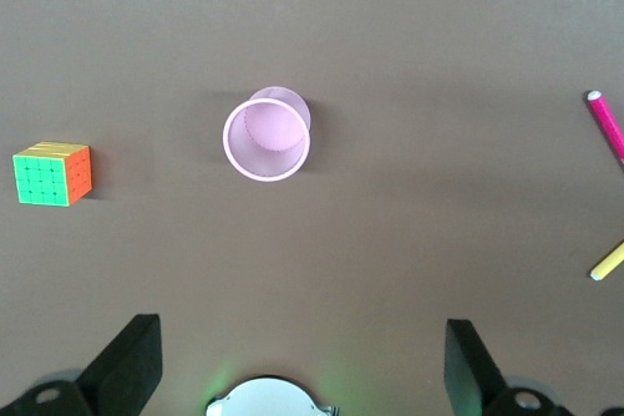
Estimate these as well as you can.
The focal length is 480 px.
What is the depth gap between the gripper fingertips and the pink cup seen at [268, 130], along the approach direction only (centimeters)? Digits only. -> 42.7
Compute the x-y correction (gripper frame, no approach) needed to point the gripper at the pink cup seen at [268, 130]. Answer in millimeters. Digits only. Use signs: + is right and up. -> -69, 68
